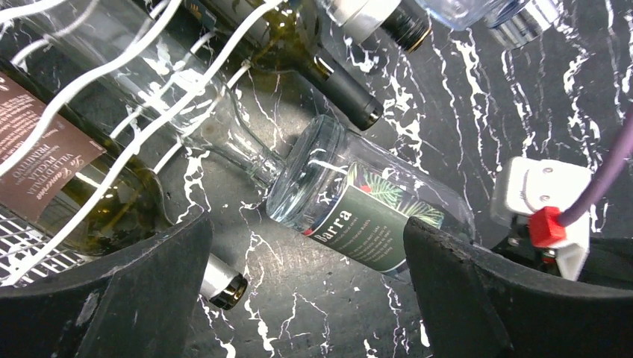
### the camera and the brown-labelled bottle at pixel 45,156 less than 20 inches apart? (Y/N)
Y

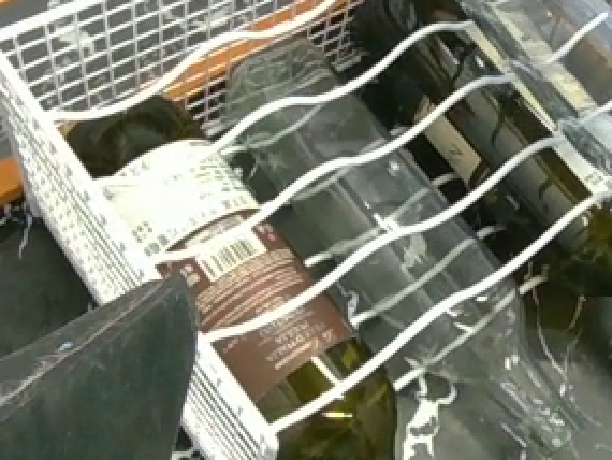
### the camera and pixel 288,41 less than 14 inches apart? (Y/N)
N

